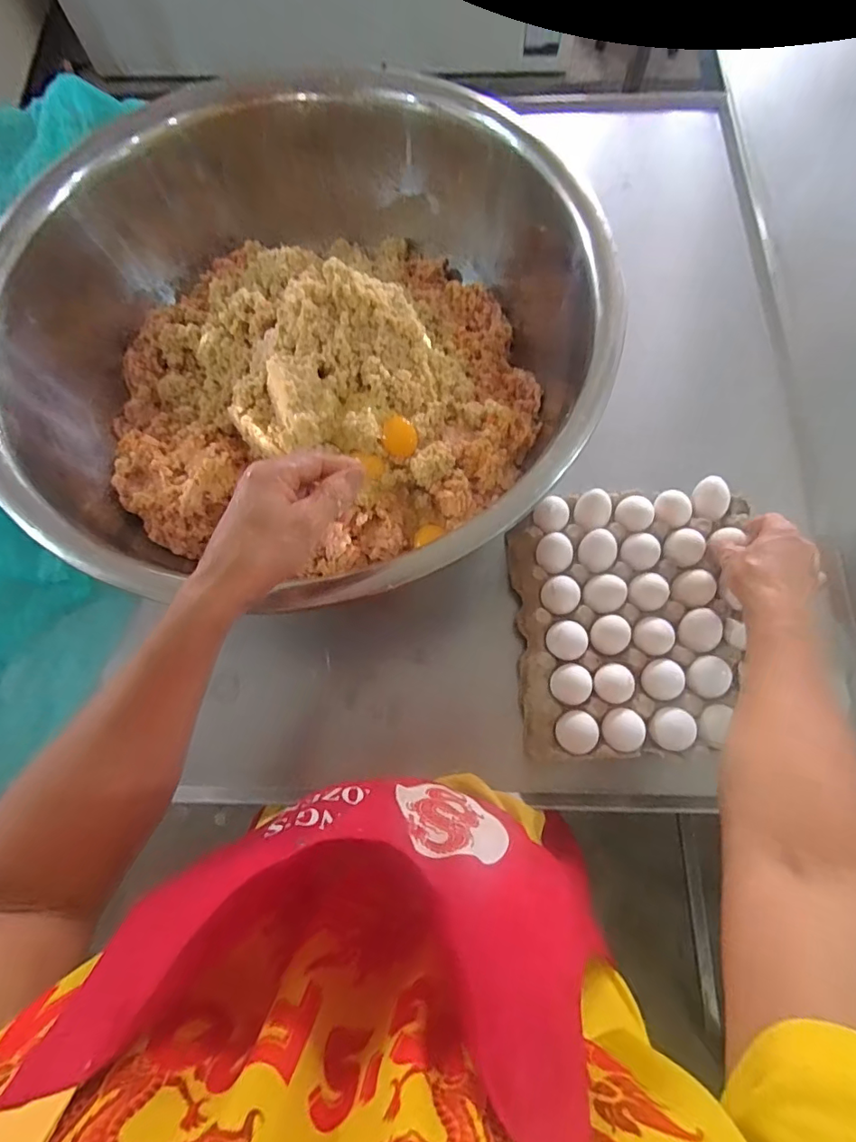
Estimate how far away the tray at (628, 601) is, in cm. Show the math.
Endpoints: (628, 492), (628, 757)
Real size ≈ 29.2 cm
Size in pixels = 757 − 492 = 265 px
Focal length ≈ 510 px
Distance from the camera = focal length × real size / size in pixels = 510 × 29.2 / 265 = 56.2 cm
